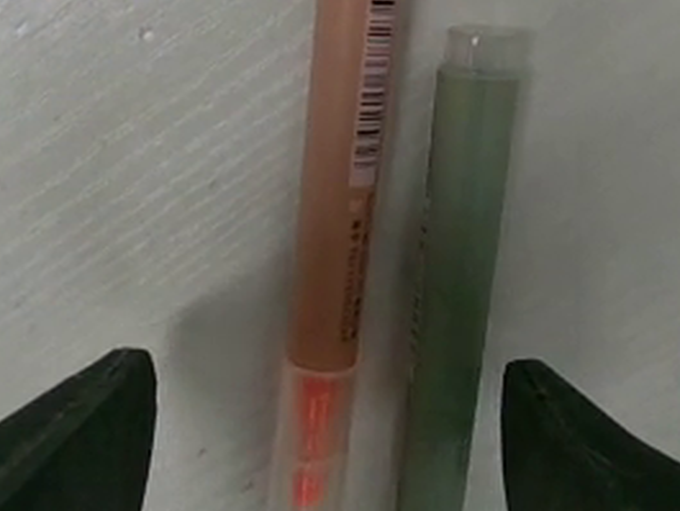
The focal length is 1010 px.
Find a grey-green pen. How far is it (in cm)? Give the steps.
Location: (486, 62)
Edge pixels: (408, 377), (479, 386)
Size in the image = √((479 - 408)² + (386 - 377)²) = 72 px
Actual size ≈ 1.1 cm
Distance from the camera = focal length · actual size / size in the image = 1010 · 1.1 / 72 = 15.4 cm
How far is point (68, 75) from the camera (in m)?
0.14
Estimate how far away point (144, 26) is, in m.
0.14
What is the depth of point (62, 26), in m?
0.14
